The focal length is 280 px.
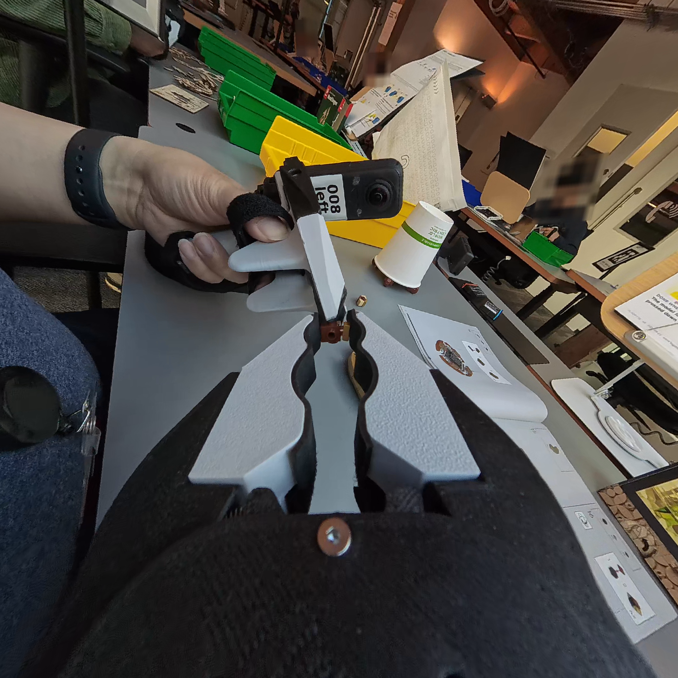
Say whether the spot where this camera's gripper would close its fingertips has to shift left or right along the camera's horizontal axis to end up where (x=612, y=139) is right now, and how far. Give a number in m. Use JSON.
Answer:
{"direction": "right", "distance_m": 3.446}

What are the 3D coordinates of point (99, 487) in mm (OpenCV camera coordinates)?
(-129, 80, 153)

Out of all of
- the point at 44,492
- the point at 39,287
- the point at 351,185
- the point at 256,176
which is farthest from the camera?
the point at 39,287

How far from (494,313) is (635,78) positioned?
532.6 centimetres

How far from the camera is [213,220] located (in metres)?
0.196

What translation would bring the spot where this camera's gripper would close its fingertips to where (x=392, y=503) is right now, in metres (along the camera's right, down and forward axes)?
(0.013, 0.047, -0.095)

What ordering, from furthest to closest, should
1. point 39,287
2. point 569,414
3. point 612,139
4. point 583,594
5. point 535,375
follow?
point 612,139 > point 39,287 > point 535,375 > point 569,414 > point 583,594

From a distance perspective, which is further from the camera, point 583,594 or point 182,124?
point 182,124

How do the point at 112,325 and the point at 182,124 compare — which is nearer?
the point at 112,325

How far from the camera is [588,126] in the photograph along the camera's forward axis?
380.7 cm

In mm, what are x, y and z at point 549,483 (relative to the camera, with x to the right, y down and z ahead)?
(233, 160, 315)

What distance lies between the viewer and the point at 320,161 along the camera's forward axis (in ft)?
1.962

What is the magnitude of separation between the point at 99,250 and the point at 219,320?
0.177 metres

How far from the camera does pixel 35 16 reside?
57.4cm

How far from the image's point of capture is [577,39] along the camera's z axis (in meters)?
4.315

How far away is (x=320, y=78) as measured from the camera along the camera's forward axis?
363.7 cm

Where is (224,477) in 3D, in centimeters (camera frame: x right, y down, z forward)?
(-2.6, 3.1, 6.4)

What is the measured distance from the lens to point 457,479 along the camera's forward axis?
2.50 inches

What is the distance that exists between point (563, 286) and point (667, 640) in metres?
1.796

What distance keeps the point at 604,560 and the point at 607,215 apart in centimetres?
494.4

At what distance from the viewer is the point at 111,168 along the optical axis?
0.184 meters

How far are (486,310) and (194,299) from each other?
0.556 metres

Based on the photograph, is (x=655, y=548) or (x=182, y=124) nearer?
(x=655, y=548)

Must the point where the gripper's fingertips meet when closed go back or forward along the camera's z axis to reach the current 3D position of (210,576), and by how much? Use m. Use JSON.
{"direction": "back", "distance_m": 0.108}

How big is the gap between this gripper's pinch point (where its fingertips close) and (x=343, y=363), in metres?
0.153

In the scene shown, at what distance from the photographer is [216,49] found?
1.137 m
